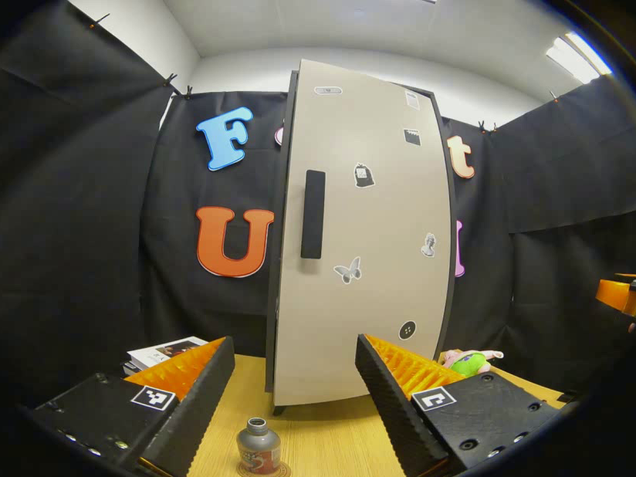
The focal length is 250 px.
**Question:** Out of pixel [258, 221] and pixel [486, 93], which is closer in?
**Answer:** pixel [258, 221]

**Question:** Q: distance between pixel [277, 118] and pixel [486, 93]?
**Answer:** ~149 centimeters

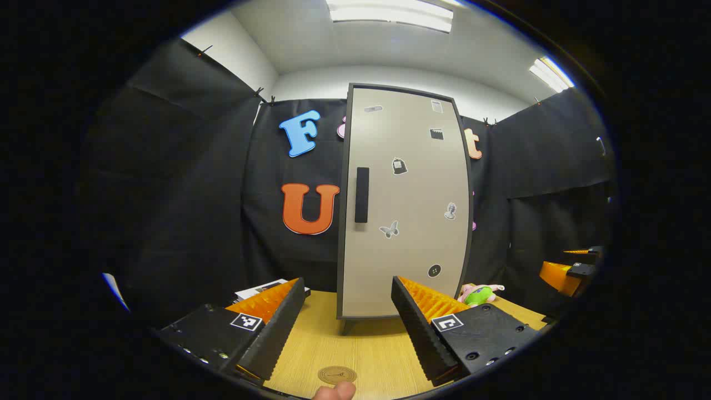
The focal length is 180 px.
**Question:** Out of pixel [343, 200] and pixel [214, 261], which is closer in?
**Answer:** pixel [343, 200]

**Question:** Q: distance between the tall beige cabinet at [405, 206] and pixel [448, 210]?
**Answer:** ~13 centimeters

